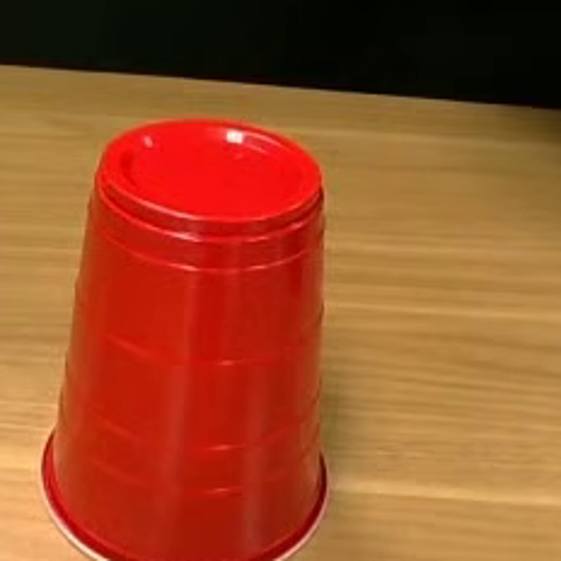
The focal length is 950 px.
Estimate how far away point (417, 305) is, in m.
0.41
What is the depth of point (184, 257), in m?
0.24
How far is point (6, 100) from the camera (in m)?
0.57
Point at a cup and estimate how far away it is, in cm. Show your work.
Pixel: (187, 477)
Edge pixels: (68, 351), (317, 351)
Apparent span = 317 − 68 = 249 px
Real span ≈ 7.2 cm
Distance = focal length × real span ÷ apparent span = 950 × 7.2 ÷ 249 = 27.5 cm
